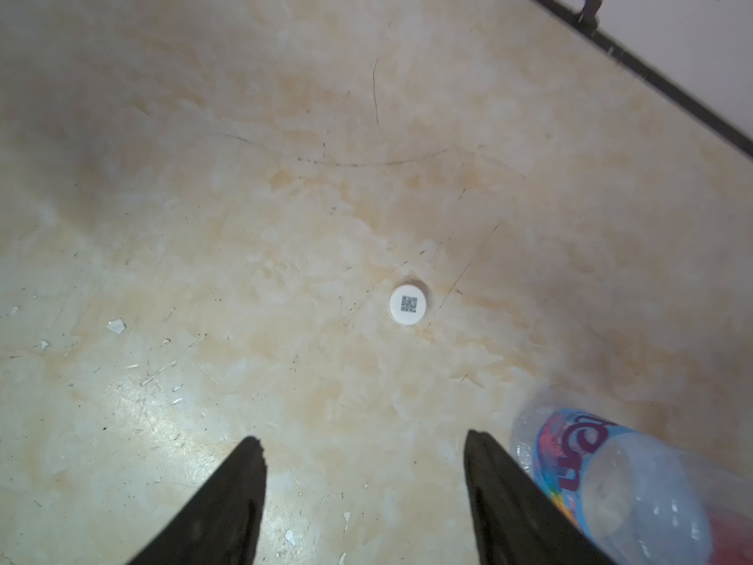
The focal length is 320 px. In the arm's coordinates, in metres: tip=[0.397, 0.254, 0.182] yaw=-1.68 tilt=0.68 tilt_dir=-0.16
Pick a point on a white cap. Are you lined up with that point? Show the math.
White cap: pixel (408, 304)
Spot straight below the gripper: (358, 387)
Gap right in the image ≈ 0.037 m
Gap up in the image ≈ 0.059 m
Image right, in the arm's axes = (cos(yaw), sin(yaw)) = (cos(-1.68), sin(-1.68)) = (-0.109, -0.994)
Image up, in the arm's axes = (-sin(yaw), cos(yaw)) = (0.994, -0.109)
Move = gap right · image right + gap up · image up = 0.037 · (-0.109, -0.994) + 0.059 · (0.994, -0.109) = (0.055, -0.043) m
Goal = tip + move = (0.397, 0.254) + (0.055, -0.043) = (0.452, 0.211) m
Length of the move = √(0.055² + (-0.043)²) = 0.070 m
Lined up (within 0.02 m)? 0.070 ≥ 0.02, so no
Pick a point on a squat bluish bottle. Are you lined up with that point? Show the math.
Squat bluish bottle: pixel (609, 479)
Spot straight below the gripper: (358, 387)
Gap right in the image ≈ 0.124 m
Gap up in the image ≈ -0.030 m
Image right, in the arm's axes = (cos(yaw), sin(yaw)) = (cos(-1.68), sin(-1.68)) = (-0.109, -0.994)
Image up, in the arm's axes = (-sin(yaw), cos(yaw)) = (0.994, -0.109)
Move = gap right · image right + gap up · image up = 0.124 · (-0.109, -0.994) + (-0.030) · (0.994, -0.109) = (-0.043, -0.120) m
Goal = tip + move = (0.397, 0.254) + (-0.043, -0.120) = (0.354, 0.134) m
Length of the move = √((-0.043)² + (-0.120)²) = 0.127 m
Lined up (within 0.02 m)? 0.127 ≥ 0.02, so no
